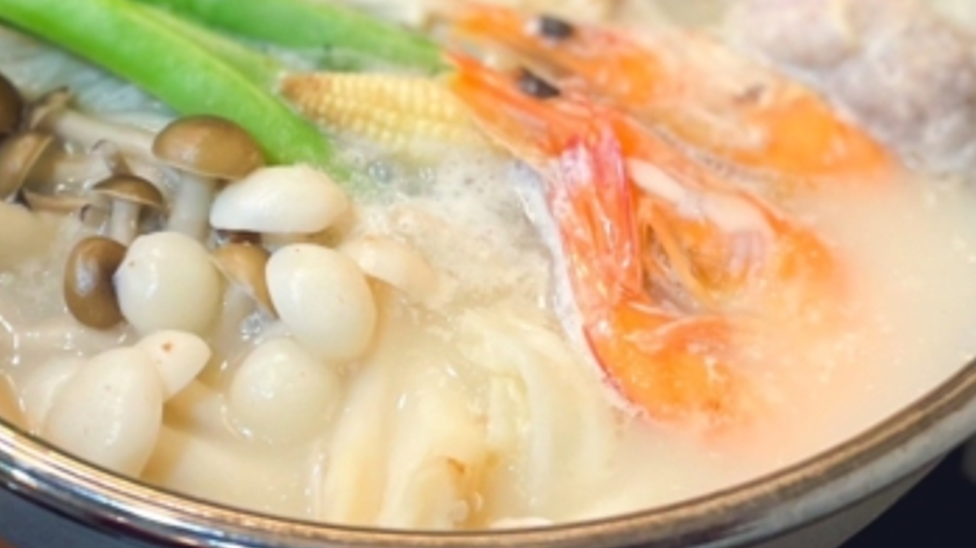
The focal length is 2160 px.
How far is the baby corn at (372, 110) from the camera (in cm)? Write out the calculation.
Edges: (284, 98), (479, 126)
True span ≈ 2.5 cm
Span in the image = √((479 − 284)² + (126 − 98)²) = 197 px
Depth = focal length × true span / span in the image = 2160 × 2.5 / 197 = 27.4 cm
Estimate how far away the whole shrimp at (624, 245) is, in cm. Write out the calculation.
Edges: (452, 83), (841, 317)
True span ≈ 5.5 cm
Span in the image = √((841 − 452)² + (317 − 83)²) = 454 px
Depth = focal length × true span / span in the image = 2160 × 5.5 / 454 = 26.2 cm
